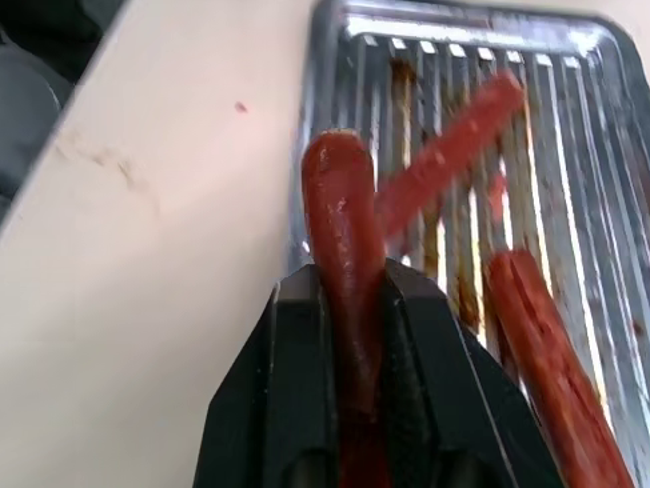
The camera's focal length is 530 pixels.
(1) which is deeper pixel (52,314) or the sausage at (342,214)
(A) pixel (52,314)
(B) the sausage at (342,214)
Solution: (A) pixel (52,314)
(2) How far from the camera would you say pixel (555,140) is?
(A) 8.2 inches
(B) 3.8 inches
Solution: (A) 8.2 inches
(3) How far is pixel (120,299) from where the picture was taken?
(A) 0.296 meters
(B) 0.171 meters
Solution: (B) 0.171 meters
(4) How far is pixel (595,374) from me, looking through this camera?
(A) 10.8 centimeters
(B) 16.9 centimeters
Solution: (B) 16.9 centimeters
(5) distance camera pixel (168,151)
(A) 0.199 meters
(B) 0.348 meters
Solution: (A) 0.199 meters
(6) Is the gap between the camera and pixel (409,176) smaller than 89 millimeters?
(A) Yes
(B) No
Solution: (B) No
